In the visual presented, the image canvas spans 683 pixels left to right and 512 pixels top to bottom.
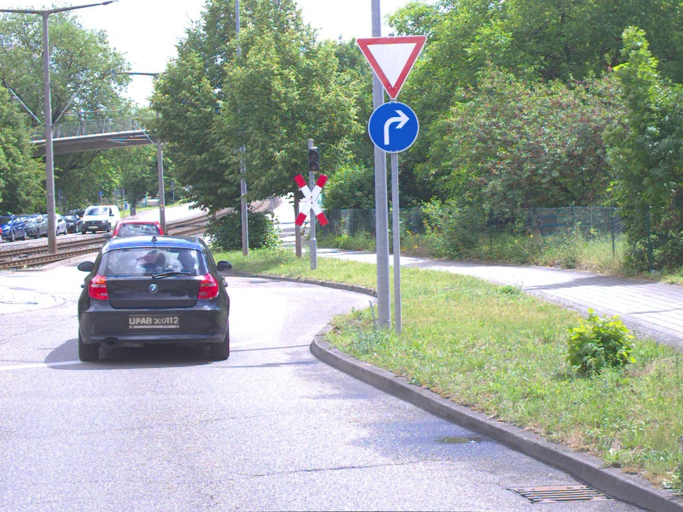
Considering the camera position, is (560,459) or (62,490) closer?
(62,490)

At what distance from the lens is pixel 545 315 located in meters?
19.9

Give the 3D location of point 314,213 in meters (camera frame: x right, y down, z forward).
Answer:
(-0.64, -1.02, 35.26)

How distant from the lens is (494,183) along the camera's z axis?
36.6 metres

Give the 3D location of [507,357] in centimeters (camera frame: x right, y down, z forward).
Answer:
(162, 99, 1432)

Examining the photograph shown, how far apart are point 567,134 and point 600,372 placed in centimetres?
2318

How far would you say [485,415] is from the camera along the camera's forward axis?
11241 millimetres

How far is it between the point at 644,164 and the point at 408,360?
13084mm

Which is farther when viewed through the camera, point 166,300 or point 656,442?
point 166,300

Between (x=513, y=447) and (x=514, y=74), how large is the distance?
1046 inches

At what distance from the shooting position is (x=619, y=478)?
844 cm

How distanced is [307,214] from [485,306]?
18.0 meters

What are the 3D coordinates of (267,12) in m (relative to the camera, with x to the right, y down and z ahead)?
(-2.46, -8.04, 48.51)

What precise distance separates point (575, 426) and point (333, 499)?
91.4 inches

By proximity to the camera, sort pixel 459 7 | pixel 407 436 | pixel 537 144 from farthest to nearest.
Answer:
pixel 459 7 > pixel 537 144 > pixel 407 436

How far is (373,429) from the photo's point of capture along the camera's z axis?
1145 centimetres

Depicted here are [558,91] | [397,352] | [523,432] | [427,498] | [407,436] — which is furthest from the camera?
[558,91]

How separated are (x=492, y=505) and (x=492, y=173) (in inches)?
1131

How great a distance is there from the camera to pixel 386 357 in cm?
1552

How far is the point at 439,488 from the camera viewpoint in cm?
885

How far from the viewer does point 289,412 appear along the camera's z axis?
12.4 meters

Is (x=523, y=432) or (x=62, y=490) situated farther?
(x=523, y=432)

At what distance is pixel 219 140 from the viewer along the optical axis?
47.0 meters
